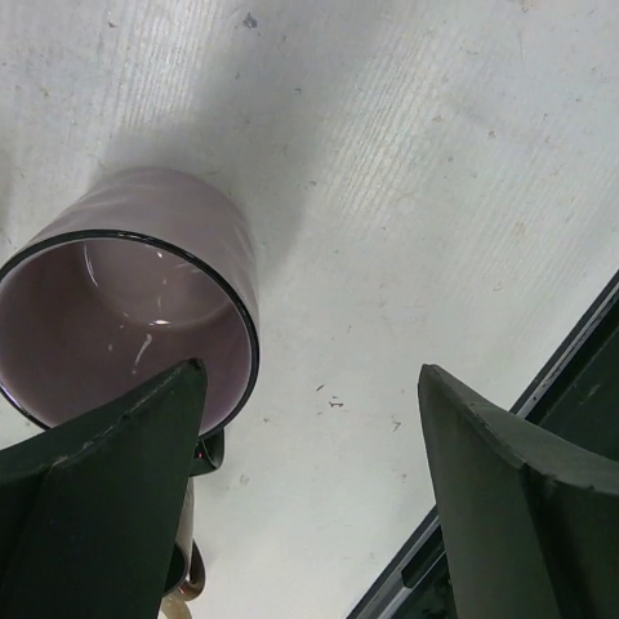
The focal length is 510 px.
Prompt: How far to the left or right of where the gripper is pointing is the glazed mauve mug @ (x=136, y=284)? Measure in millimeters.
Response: About 86 mm left, I think.

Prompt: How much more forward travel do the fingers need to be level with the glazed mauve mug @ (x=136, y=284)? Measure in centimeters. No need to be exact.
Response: 8 cm or so.

